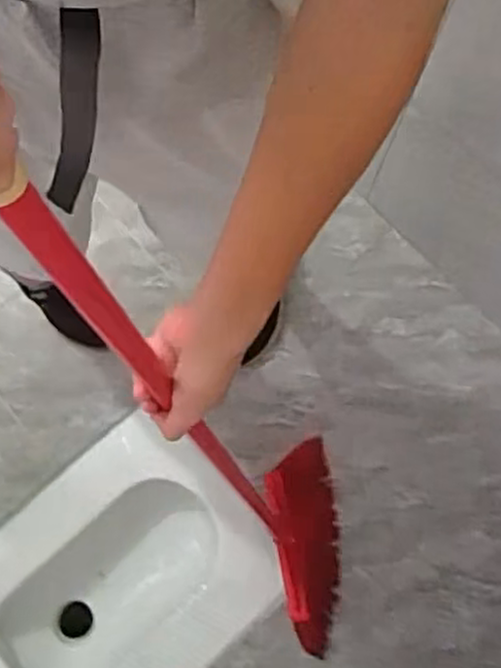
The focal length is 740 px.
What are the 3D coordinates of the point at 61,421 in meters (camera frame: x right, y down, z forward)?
(-0.359, 0.166, 1.401)

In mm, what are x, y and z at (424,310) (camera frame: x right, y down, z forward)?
(336, -48, 1466)

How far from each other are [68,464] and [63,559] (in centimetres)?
22.9

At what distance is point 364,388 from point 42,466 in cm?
62.4

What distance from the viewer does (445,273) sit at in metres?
1.457

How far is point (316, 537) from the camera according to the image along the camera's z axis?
1.351 metres

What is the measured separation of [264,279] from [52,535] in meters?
1.035

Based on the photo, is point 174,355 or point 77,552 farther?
point 77,552

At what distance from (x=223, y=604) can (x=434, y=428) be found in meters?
0.498

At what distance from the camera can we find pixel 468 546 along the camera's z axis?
136.9 cm

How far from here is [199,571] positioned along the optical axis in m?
1.383

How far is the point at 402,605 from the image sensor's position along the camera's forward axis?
1341mm

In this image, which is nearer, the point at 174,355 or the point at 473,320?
the point at 174,355

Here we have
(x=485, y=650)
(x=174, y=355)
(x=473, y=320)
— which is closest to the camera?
(x=174, y=355)

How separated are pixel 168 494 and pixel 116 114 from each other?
40.10 inches

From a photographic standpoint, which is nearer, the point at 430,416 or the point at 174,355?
the point at 174,355

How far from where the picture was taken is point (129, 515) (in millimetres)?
1468

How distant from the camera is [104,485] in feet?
4.637

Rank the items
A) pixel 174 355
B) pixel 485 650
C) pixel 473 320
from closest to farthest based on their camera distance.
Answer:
pixel 174 355 → pixel 485 650 → pixel 473 320

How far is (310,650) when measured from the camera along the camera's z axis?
1325mm

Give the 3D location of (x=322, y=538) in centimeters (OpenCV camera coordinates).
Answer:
(12.5, 35.9, 135.7)

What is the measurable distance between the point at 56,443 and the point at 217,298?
0.969 metres

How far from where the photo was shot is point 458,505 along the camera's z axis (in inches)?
54.68
